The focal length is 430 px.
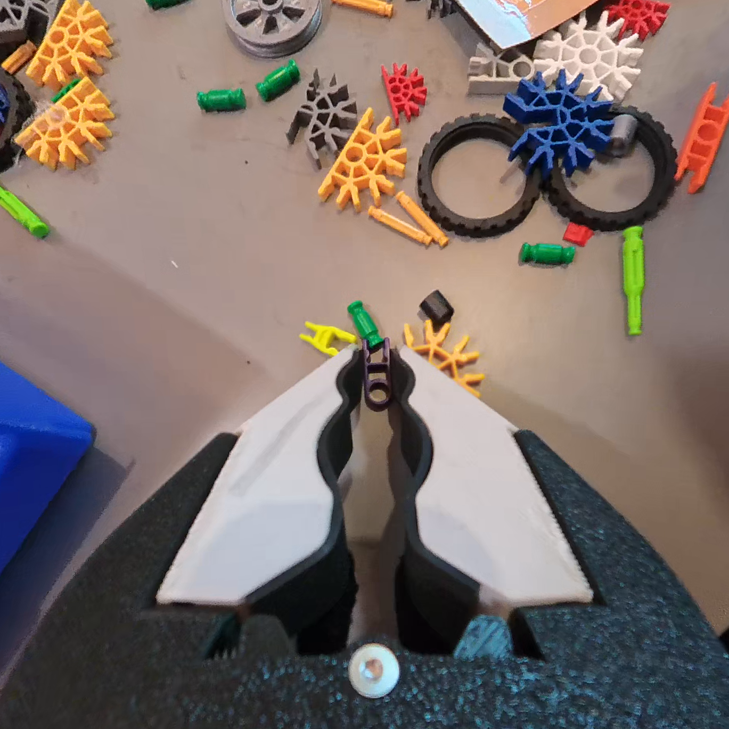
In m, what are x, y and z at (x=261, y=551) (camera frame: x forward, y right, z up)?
(0.068, -0.016, -0.031)

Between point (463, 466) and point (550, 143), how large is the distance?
0.122 meters

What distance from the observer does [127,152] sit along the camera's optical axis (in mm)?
182

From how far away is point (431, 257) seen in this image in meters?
0.159

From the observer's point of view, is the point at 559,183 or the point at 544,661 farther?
the point at 559,183

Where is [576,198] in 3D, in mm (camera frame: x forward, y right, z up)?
(157, 78, 59)

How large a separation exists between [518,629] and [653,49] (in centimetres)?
20.7

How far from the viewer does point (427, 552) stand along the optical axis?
67 mm

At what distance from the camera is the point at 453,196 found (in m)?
0.163

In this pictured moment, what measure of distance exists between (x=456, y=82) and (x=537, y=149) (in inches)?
1.87

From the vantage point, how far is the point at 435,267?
0.159m

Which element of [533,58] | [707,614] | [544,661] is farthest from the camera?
[533,58]

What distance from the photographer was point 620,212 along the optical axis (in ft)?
0.487

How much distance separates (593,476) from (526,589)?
9.4 centimetres

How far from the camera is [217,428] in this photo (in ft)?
0.512

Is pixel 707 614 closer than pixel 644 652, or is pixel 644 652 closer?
pixel 644 652

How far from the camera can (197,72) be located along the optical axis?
18.5 cm
